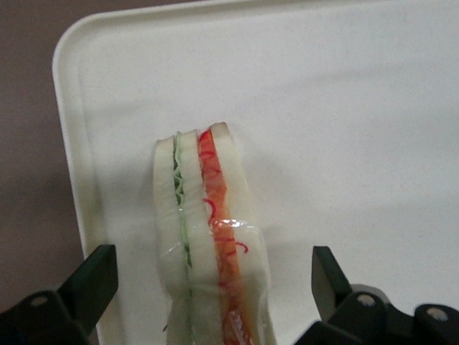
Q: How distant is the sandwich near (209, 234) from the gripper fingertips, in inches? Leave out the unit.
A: 0.3
